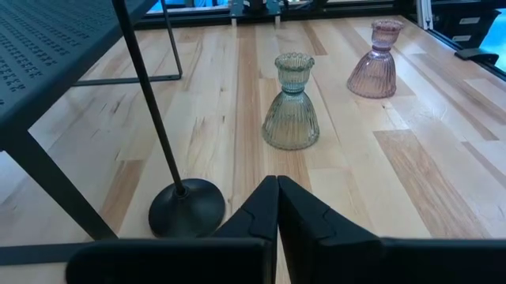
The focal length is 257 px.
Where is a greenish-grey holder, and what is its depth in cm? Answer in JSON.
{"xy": [292, 103], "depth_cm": 28.5}
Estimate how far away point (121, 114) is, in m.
0.376
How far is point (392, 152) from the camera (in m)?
0.291
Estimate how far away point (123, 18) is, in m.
0.128
